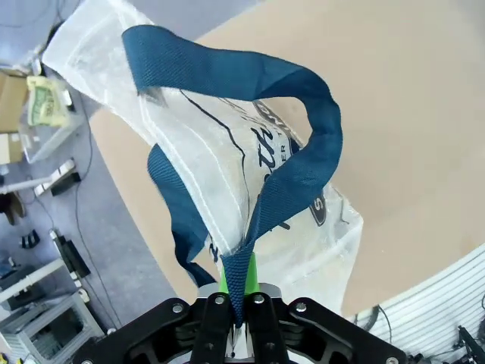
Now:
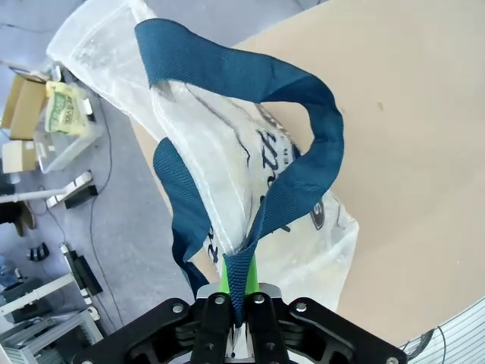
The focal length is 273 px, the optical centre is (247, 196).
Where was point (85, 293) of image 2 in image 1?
[74, 276]
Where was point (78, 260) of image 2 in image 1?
[66, 244]
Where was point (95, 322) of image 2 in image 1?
[86, 304]
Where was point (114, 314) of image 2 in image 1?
[102, 295]
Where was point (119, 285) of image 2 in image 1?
[105, 266]
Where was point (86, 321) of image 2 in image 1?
[77, 304]
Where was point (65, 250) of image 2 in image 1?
[54, 236]
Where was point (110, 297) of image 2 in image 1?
[97, 278]
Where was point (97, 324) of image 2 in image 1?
[87, 305]
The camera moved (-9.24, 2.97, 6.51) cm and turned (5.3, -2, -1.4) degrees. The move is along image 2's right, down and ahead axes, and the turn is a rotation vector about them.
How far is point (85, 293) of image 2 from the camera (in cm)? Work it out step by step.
In image 1: (74, 276)
Lens distortion: too large to triangulate
Estimated depth ≈ 153.5 cm
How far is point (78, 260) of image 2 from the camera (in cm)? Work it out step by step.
In image 1: (66, 244)
Lens distortion: too large to triangulate
Estimated depth ≈ 151.3 cm
